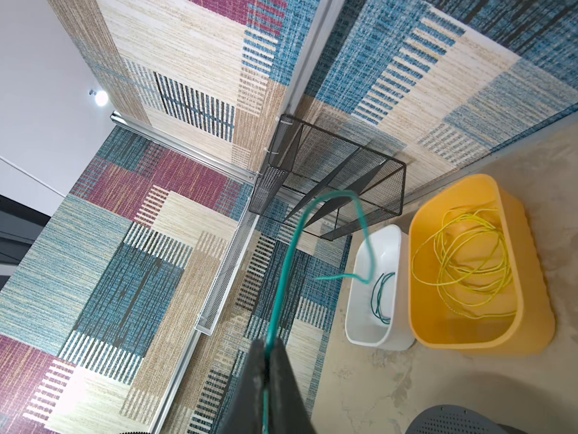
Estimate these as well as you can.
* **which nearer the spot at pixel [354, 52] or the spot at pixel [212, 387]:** the spot at pixel [354, 52]
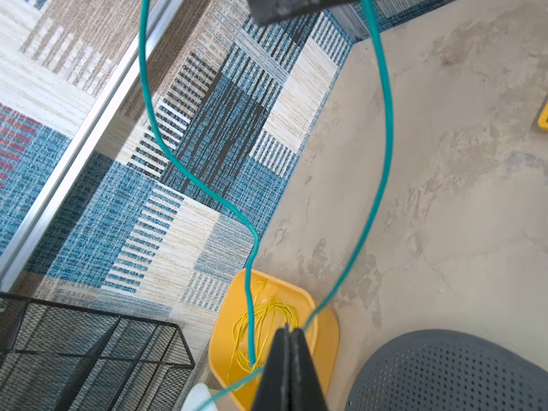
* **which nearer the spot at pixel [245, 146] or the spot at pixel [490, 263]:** the spot at pixel [490, 263]
